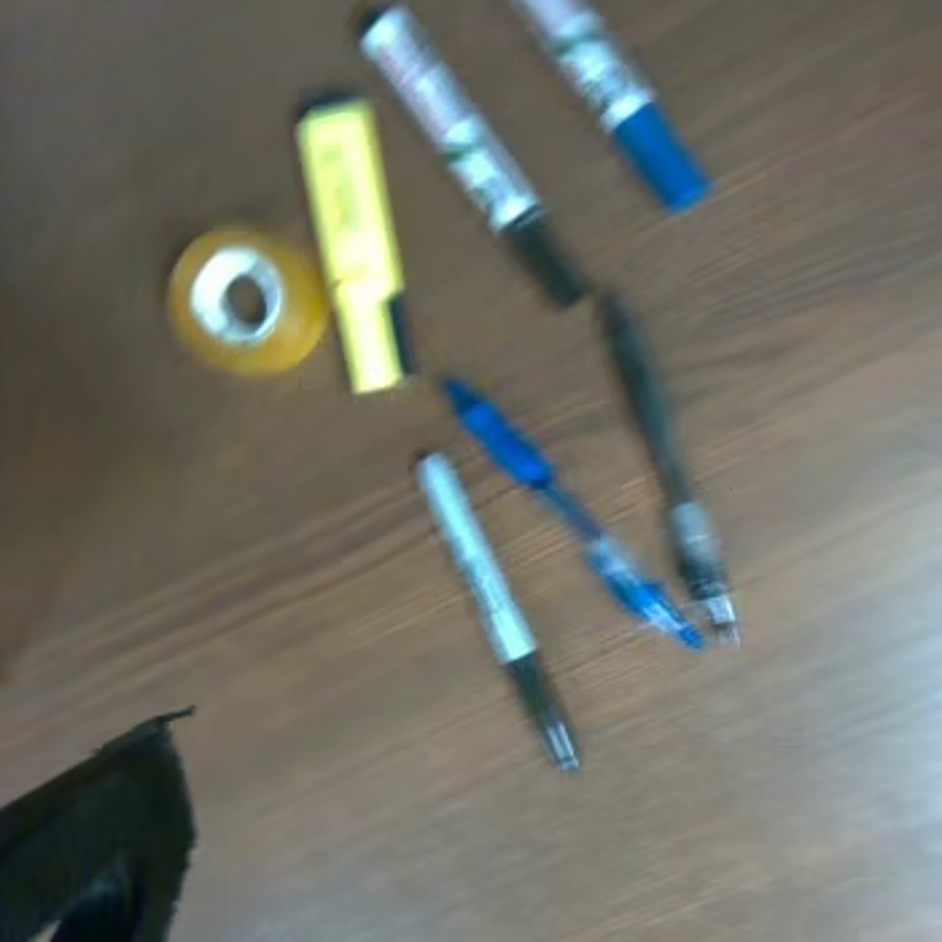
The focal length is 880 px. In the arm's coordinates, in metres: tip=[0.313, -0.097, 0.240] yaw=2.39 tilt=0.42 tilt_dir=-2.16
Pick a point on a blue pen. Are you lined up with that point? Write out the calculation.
Blue pen: at (639, 593)
Going straight down, the gripper lands at: (640, 537)
Error right in the picture ≈ -0.001 m
Error up in the picture ≈ -0.021 m
Picture right, in the arm's axes = (cos(yaw), sin(yaw)) = (cos(2.39), sin(2.39)) = (-0.731, 0.683)
Picture up, in the arm's axes = (-sin(yaw), cos(yaw)) = (-0.683, -0.731)
Move = error right × picture right + error up × picture up = -0.001 × (-0.731, 0.683) + (-0.021) × (-0.683, -0.731) = (0.015, 0.015) m
New position = tip + move = (0.313, -0.097) + (0.015, 0.015) = (0.328, -0.082) m
Length of the move = √(0.015² + 0.015²) = 0.021 m
Lined up (within 0.02 m)? 0.021 ≥ 0.02, so no
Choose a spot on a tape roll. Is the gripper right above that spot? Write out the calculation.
Tape roll: at (251, 313)
Going straight down, the gripper lands at: (640, 537)
Error right in the picture ≈ -0.160 m
Error up in the picture ≈ 0.089 m
Picture right, in the arm's axes = (cos(yaw), sin(yaw)) = (cos(2.39), sin(2.39)) = (-0.731, 0.683)
Picture up, in the arm's axes = (-sin(yaw), cos(yaw)) = (-0.683, -0.731)
Move = error right × picture right + error up × picture up = -0.160 × (-0.731, 0.683) + 0.089 × (-0.683, -0.731) = (0.056, -0.174) m
New position = tip + move = (0.313, -0.097) + (0.056, -0.174) = (0.369, -0.271) m
Length of the move = √(0.056² + (-0.174)²) = 0.183 m
Lined up (within 0.02 m)? 0.183 ≥ 0.02, so no
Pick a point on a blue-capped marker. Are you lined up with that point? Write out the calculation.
Blue-capped marker: at (596, 68)
Going straight down, the gripper lands at: (640, 537)
Error right in the picture ≈ -0.019 m
Error up in the picture ≈ 0.180 m
Picture right, in the arm's axes = (cos(yaw), sin(yaw)) = (cos(2.39), sin(2.39)) = (-0.731, 0.683)
Picture up, in the arm's axes = (-sin(yaw), cos(yaw)) = (-0.683, -0.731)
Move = error right × picture right + error up × picture up = -0.019 × (-0.731, 0.683) + 0.180 × (-0.683, -0.731) = (-0.109, -0.145) m
New position = tip + move = (0.313, -0.097) + (-0.109, -0.145) = (0.204, -0.242) m
Length of the move = √((-0.109)² + (-0.145)²) = 0.181 m
Lined up (within 0.02 m)? 0.181 ≥ 0.02, so no
